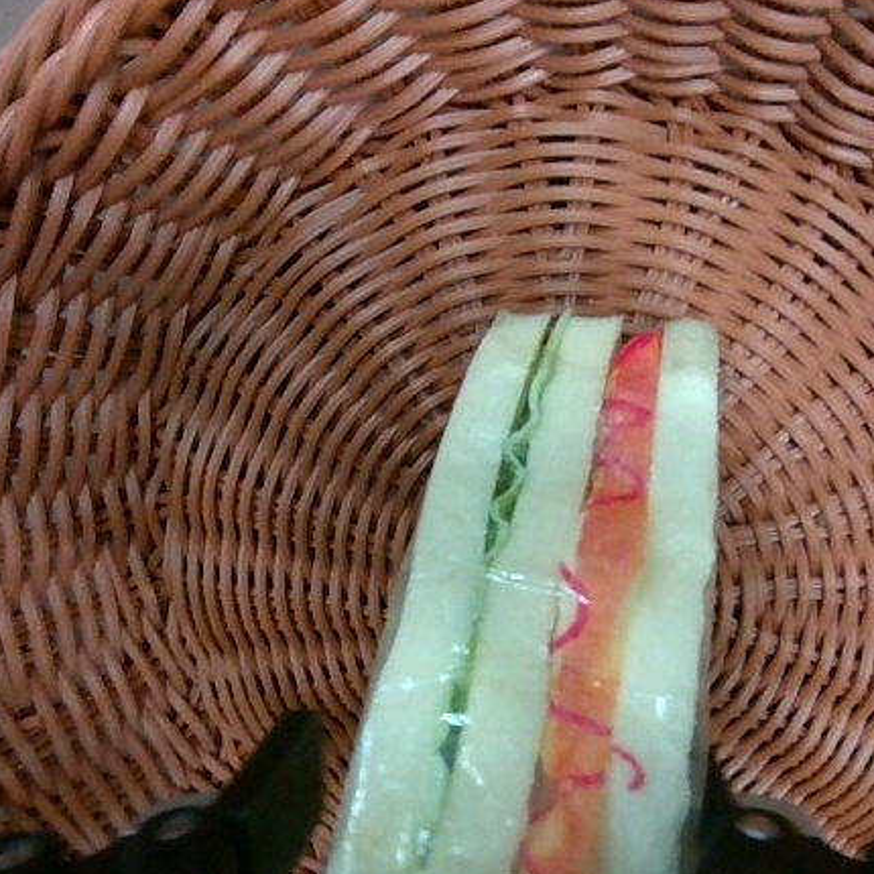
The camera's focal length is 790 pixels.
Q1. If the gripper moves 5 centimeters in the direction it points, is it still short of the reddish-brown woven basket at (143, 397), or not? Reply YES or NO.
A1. NO

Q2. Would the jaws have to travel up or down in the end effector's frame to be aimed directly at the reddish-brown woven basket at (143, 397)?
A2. Go up.

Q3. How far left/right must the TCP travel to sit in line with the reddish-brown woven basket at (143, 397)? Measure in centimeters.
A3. Should be 8.7 centimeters left.

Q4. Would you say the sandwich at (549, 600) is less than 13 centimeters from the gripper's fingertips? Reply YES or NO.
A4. YES

